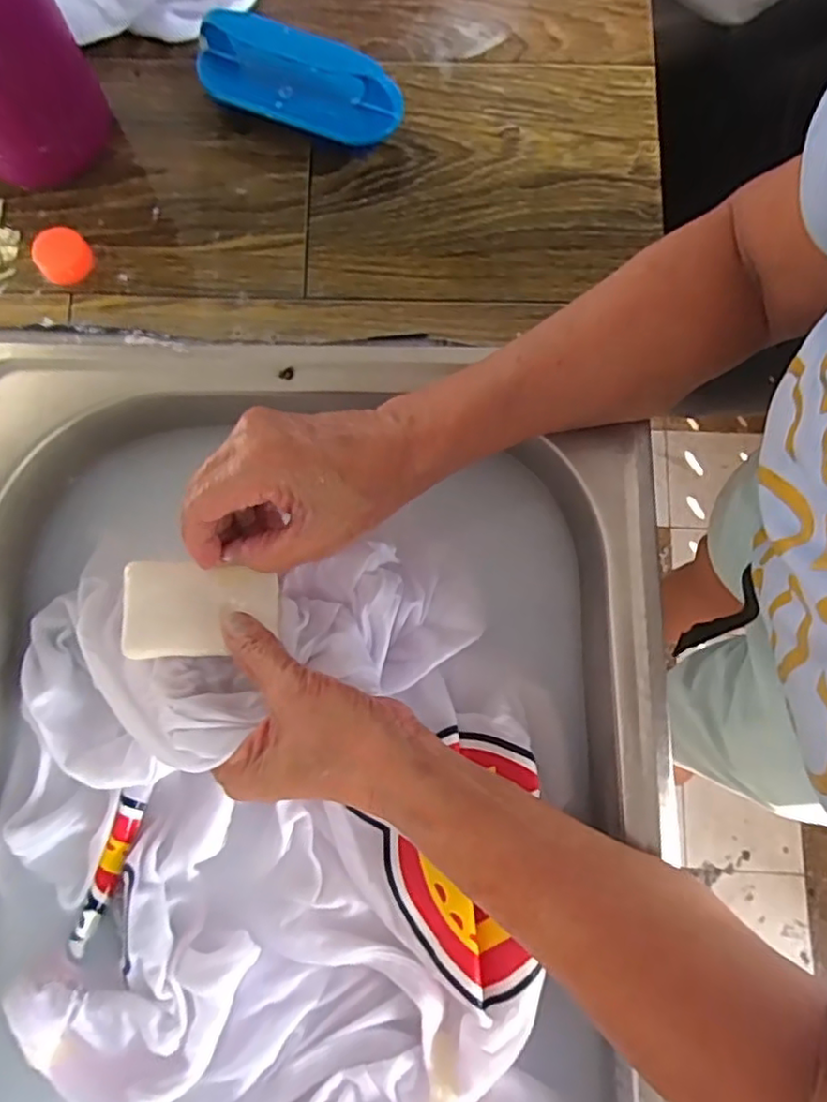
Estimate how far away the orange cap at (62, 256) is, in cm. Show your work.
Endpoints: (31, 256), (94, 256)
True span ≈ 3.8 cm
Apparent span = 94 − 31 = 63 px
Focal length ≈ 630 px
Depth = focal length × true span ÷ apparent span = 630 × 3.8 ÷ 63 = 38.0 cm
